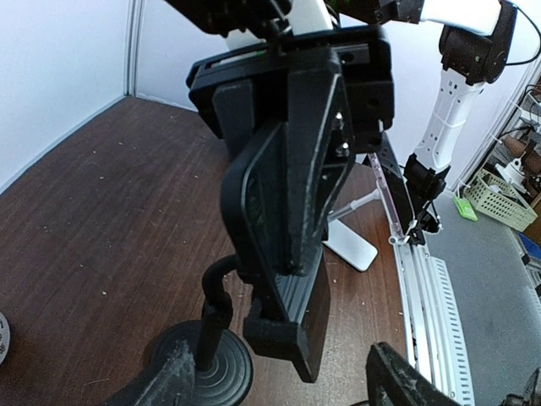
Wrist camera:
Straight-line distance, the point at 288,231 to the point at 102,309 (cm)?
29.8 centimeters.
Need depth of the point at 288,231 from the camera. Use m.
0.100 meters.
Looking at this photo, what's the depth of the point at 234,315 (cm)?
33.1 centimeters.
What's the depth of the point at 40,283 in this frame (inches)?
10.5 inches.
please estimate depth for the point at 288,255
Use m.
0.100 meters.
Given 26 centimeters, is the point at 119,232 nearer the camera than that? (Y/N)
N.
